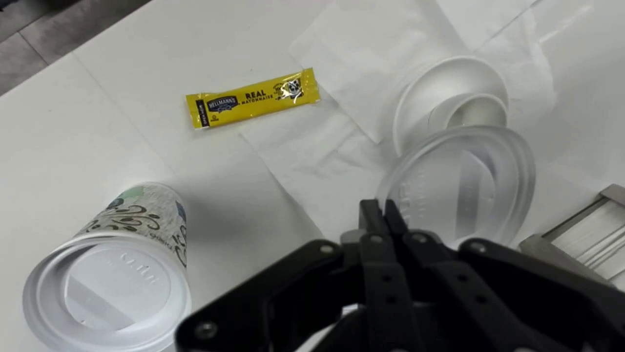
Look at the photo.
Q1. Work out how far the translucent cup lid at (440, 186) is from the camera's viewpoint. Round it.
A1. 19 cm

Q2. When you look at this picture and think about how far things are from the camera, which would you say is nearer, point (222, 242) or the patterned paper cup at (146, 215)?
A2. The patterned paper cup at (146, 215)

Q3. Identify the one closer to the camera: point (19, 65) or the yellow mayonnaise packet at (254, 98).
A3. The yellow mayonnaise packet at (254, 98)

